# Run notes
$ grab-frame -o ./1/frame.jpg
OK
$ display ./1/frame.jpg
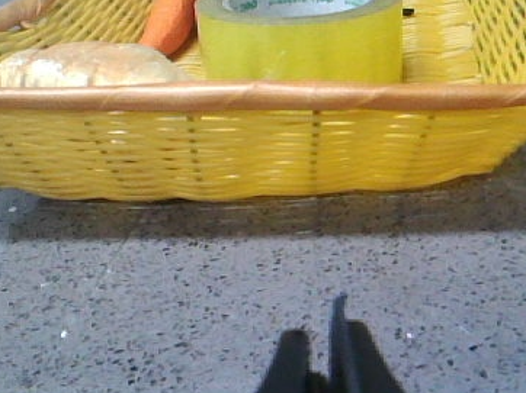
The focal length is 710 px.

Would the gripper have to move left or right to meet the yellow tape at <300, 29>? left
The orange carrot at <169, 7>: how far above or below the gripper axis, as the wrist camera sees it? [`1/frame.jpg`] 0.6 inches up
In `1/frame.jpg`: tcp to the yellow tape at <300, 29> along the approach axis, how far approximately 9.6 inches
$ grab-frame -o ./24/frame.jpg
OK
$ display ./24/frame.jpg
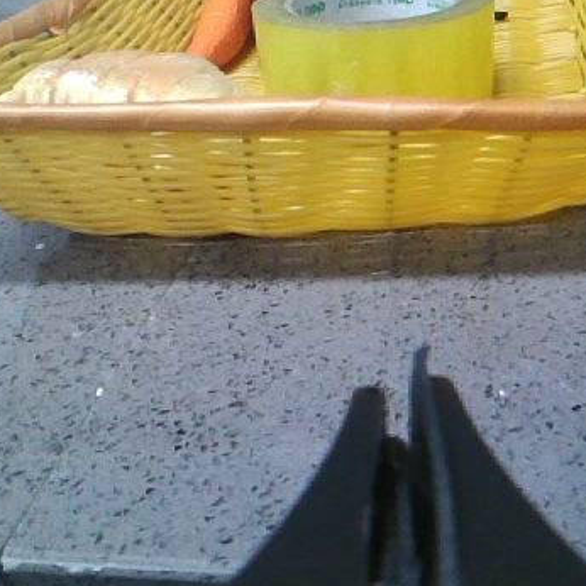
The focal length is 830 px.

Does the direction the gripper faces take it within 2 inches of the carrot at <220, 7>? no
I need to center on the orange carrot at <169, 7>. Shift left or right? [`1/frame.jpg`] left
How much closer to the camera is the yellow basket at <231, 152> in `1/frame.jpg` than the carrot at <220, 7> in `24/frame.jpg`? 7.5 inches
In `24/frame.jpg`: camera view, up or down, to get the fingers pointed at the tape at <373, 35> up
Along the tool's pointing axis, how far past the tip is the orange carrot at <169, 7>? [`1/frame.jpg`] approximately 15.1 inches
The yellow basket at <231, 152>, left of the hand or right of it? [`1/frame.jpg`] left
